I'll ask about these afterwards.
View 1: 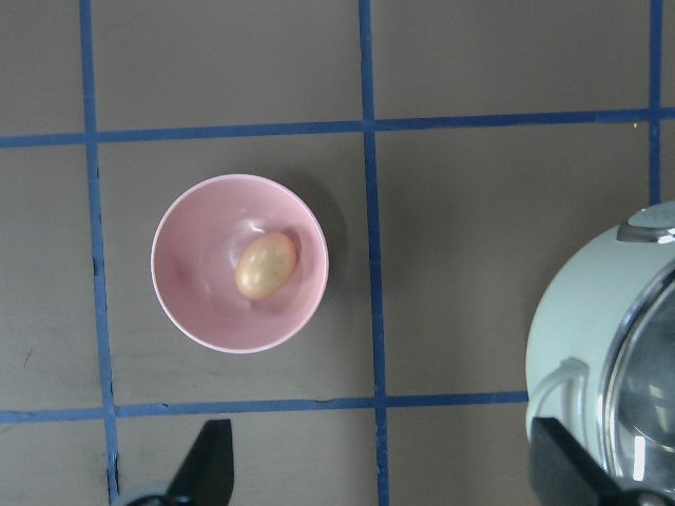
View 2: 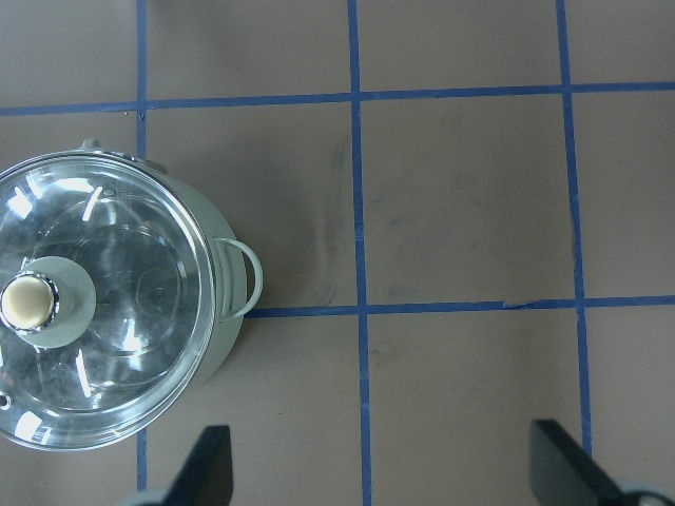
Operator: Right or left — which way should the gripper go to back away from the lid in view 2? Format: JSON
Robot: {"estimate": "right"}
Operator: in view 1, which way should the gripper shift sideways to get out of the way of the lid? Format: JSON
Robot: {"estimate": "left"}
